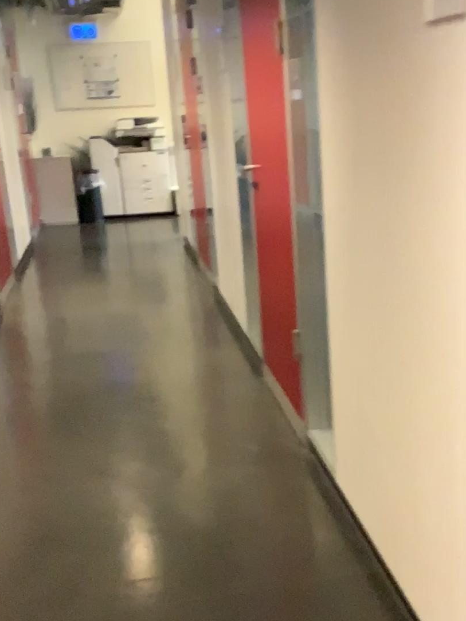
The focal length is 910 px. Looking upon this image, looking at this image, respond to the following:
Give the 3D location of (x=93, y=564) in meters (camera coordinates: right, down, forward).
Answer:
(-0.43, 0.79, 2.81)

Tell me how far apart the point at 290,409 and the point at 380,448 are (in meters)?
1.45

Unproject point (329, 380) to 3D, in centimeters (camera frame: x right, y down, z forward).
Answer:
(31, 22, 285)

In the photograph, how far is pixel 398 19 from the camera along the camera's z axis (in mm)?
1945

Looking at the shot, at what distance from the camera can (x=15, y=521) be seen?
3.15m

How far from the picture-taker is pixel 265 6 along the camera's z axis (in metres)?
3.54

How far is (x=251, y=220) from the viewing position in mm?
4273

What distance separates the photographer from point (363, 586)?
8.39 feet

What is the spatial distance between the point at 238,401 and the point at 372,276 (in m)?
1.96

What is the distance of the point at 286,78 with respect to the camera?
3.33m

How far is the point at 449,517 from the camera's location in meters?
1.90

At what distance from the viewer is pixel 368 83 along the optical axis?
7.32 ft

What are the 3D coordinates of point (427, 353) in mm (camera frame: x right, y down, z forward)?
(422, 94, 1938)

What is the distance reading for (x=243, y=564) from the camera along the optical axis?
2.73m
